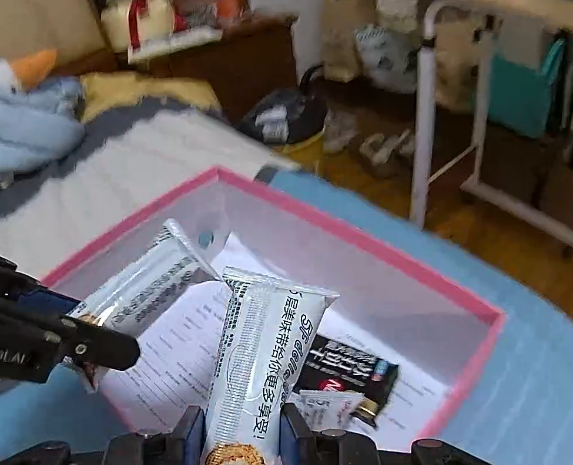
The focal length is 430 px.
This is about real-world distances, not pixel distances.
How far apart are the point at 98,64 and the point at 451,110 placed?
1.047 m

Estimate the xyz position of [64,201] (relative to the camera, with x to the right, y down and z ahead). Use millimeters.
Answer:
(-334, -59, 609)

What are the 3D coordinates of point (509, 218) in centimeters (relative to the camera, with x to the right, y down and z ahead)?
(62.7, -6.6, 112.5)

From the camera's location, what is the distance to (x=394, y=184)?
4.197 ft

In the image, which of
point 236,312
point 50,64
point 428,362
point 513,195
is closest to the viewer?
point 236,312

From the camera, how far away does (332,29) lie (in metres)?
1.502

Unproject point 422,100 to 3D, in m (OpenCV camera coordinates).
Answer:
(0.265, -0.265, 0.802)

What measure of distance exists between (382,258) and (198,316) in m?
0.184

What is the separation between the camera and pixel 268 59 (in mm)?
1115

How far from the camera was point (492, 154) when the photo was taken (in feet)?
4.322

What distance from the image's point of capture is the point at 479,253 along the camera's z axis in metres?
1.035

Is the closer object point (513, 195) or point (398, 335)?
point (398, 335)

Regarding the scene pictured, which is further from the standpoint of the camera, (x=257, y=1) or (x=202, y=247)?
(x=257, y=1)

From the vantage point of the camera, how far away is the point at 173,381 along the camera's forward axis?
0.342 m

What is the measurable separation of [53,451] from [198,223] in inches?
14.14

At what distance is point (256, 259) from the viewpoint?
0.440m

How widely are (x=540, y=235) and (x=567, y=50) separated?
0.585 m

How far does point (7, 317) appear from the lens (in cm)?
13.9

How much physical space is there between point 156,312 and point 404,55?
136.6cm

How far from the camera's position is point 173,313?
403 mm

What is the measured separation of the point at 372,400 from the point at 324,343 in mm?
66

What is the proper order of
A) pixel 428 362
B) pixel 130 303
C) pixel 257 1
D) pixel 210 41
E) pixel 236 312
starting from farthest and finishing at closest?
1. pixel 257 1
2. pixel 210 41
3. pixel 428 362
4. pixel 130 303
5. pixel 236 312
